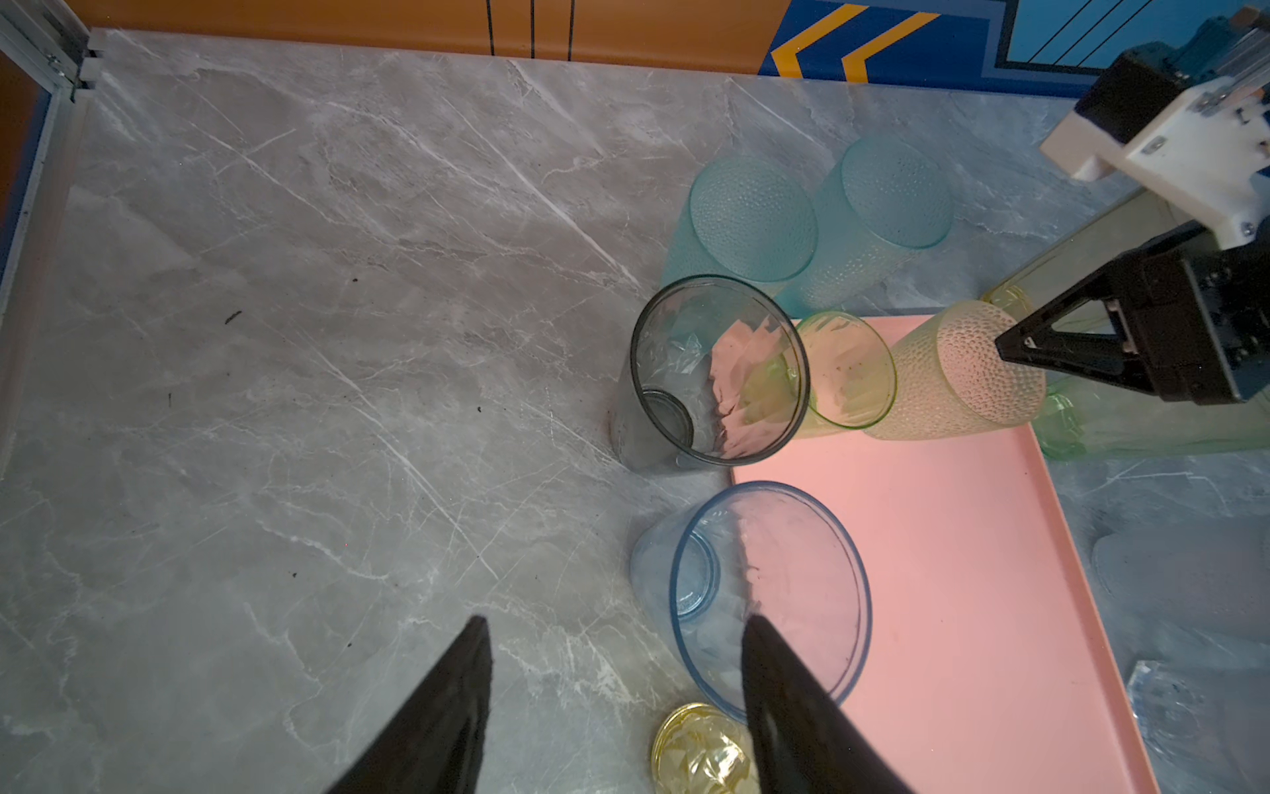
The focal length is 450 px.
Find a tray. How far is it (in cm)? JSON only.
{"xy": [989, 701], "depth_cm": 31.1}
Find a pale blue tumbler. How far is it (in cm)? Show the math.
Position in the image: (747, 219)
Edges: (679, 218), (817, 231)
Span in the image = √((817 − 679)² + (231 − 218)²) = 139 px
True span ≈ 8.1 cm
Distance = focal length × true span / span in the image = 450 × 8.1 / 139 = 26.2 cm
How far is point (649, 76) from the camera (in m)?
0.42
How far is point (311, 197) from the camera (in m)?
0.33
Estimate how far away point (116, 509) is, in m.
0.26
